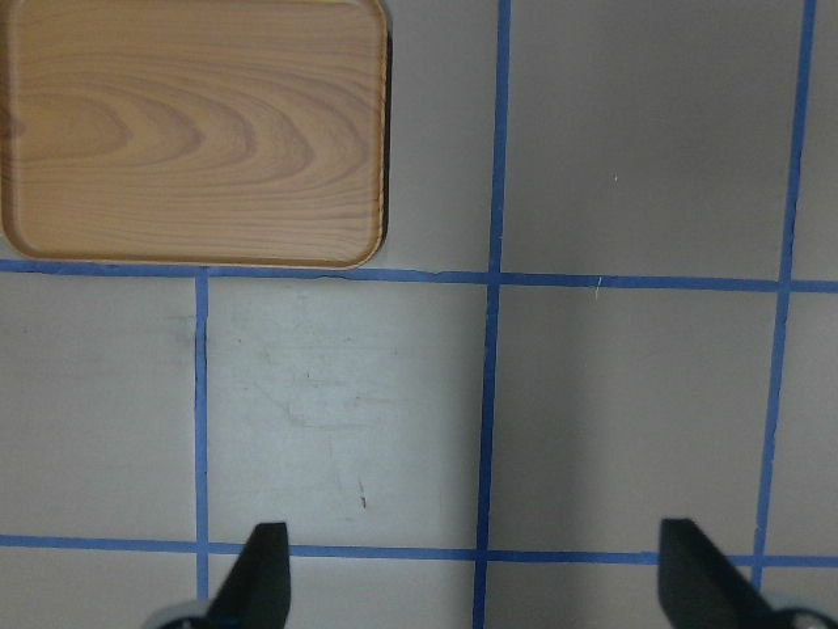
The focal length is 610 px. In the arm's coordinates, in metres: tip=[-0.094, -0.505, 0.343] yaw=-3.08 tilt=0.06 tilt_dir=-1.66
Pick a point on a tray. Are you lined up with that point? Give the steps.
Tray: at (181, 131)
Going straight down, the gripper lands at: (437, 365)
Gap right in the picture ≈ -0.201 m
Gap up in the picture ≈ 0.194 m
Picture right, in the arm's axes = (cos(yaw), sin(yaw)) = (cos(-3.08), sin(-3.08)) = (-0.998, -0.062)
Picture up, in the arm's axes = (-sin(yaw), cos(yaw)) = (0.062, -0.998)
Move = gap right × picture right + gap up × picture up = -0.201 × (-0.998, -0.062) + 0.194 × (0.062, -0.998) = (0.213, -0.181) m
Goal = tip + move = (-0.094, -0.505) + (0.213, -0.181) = (0.119, -0.686) m
Length of the move = √(0.213² + (-0.181)²) = 0.280 m
Lined up (within 0.02 m)? 0.280 ≥ 0.02, so no
